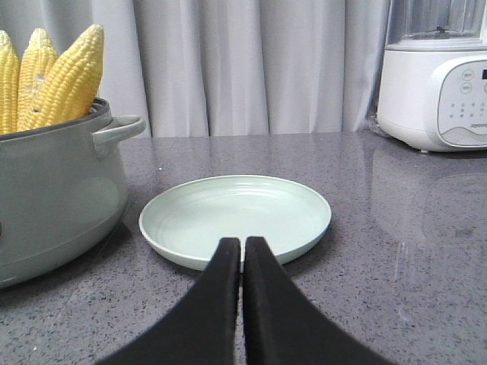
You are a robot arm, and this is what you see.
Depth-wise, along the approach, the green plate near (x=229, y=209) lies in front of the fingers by 30 centimetres.
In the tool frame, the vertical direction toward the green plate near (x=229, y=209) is down.
